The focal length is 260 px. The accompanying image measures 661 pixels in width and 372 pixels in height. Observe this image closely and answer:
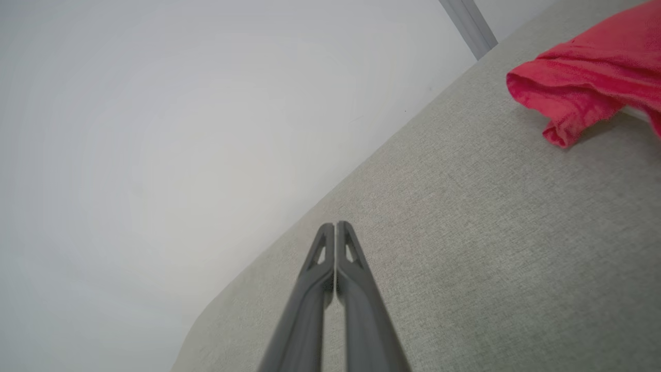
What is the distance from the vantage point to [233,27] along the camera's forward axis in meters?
0.402

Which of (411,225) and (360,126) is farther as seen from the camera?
(360,126)

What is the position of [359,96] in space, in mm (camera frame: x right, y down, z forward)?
(54, -169, 479)

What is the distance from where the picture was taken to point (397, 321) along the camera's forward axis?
0.202 meters

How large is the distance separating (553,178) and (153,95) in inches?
21.30

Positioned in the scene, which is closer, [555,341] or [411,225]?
[555,341]

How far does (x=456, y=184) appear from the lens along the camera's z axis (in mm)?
240

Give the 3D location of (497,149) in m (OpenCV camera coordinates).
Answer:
(0.153, -0.035, 0.231)

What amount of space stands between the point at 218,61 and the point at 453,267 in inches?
17.69

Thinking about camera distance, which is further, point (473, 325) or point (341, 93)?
point (341, 93)

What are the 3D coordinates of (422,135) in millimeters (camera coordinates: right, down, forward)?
(123, -69, 342)

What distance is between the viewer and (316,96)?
1.531 feet

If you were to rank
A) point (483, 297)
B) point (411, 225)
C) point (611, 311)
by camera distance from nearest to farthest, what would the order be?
point (611, 311) → point (483, 297) → point (411, 225)

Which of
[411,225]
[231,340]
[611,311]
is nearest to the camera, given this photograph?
[611,311]

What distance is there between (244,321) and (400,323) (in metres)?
0.301

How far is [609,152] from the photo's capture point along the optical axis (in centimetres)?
16.1

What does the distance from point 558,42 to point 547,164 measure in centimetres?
17.5

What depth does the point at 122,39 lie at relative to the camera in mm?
384

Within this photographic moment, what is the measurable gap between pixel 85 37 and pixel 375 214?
1.693ft

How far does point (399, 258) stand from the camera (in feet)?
0.776

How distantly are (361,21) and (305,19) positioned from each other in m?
0.095

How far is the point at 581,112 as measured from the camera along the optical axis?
6.26 inches

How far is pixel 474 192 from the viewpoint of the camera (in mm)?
220
